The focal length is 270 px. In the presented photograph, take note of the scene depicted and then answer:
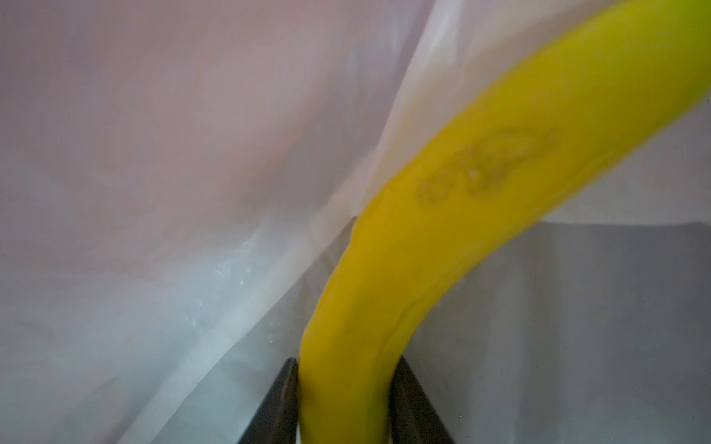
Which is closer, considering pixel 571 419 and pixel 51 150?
pixel 571 419

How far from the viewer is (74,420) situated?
142mm

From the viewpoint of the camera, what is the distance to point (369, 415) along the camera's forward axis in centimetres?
8.2

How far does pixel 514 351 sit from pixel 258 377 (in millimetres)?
101

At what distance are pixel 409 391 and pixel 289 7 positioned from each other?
15.3 cm

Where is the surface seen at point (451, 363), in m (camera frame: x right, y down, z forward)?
(0.034, 0.047, 0.099)

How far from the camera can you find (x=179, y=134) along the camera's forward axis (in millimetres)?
136

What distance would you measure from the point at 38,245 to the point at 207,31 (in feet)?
0.541

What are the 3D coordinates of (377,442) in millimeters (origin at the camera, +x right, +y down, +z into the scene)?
(7, 64, 85)

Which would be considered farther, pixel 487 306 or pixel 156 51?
pixel 156 51

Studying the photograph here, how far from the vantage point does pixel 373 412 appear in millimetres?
83

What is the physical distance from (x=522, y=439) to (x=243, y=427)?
109 mm

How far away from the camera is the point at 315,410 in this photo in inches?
3.23

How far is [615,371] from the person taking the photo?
0.089 m

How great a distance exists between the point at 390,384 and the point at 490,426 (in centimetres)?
4.2

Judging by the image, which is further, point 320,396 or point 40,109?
point 40,109

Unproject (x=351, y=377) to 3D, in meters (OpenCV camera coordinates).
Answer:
(-0.001, 0.043, 0.081)

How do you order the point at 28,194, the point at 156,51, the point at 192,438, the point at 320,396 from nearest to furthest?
the point at 320,396
the point at 192,438
the point at 156,51
the point at 28,194

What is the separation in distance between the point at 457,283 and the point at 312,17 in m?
0.122

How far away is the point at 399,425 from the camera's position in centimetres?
7.7

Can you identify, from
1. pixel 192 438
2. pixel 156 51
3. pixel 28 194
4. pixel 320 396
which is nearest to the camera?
pixel 320 396

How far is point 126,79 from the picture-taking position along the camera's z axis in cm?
14.8

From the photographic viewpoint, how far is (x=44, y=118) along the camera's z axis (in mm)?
164
